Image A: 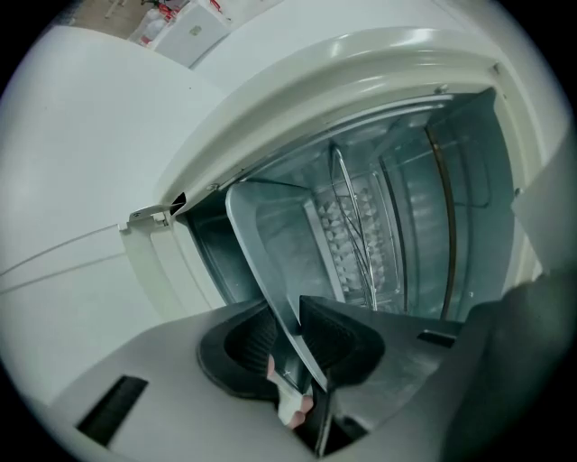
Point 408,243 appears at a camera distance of 19.7 cm.
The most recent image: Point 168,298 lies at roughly 7.0 cm from the camera.
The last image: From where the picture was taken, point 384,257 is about 26.2 cm away.
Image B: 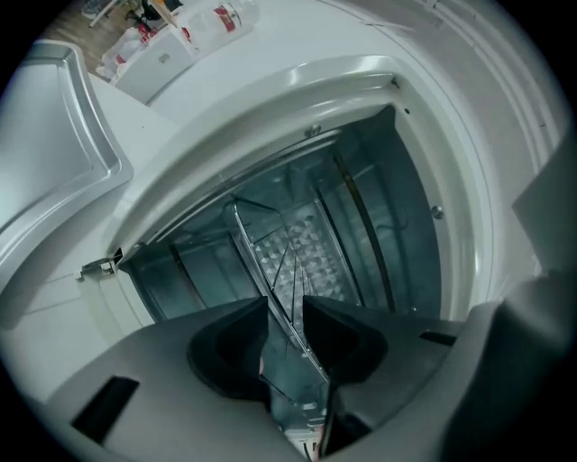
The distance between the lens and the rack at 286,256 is 29.9 cm.
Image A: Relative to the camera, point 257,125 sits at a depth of 4.3 cm.
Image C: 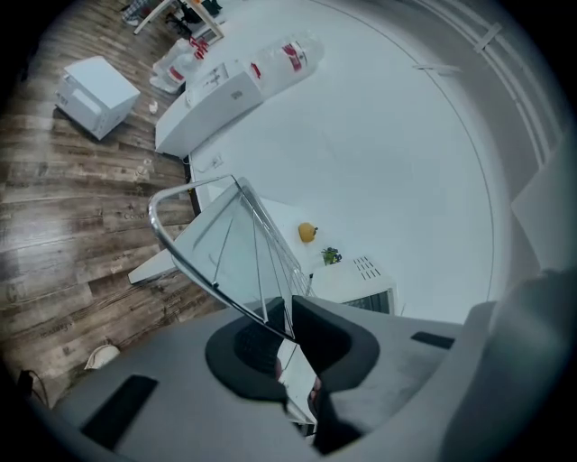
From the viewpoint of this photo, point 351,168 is 64.2 cm away.
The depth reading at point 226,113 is 68.9 cm.
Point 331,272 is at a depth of 49.9 cm.
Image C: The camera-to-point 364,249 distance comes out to 66.6 cm.
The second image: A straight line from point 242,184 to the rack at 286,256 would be 24.3 cm long.
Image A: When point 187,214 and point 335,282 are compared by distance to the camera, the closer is point 187,214.
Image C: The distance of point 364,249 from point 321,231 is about 25.4 cm.
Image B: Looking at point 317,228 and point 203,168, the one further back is point 317,228.
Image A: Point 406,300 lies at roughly 22.0 cm from the camera.
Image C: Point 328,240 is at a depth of 71.2 cm.
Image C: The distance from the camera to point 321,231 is 71.8 cm.
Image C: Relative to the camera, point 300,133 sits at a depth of 68.7 cm.
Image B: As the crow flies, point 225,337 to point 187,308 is 12.0 cm.
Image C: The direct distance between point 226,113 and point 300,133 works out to 52.5 cm.
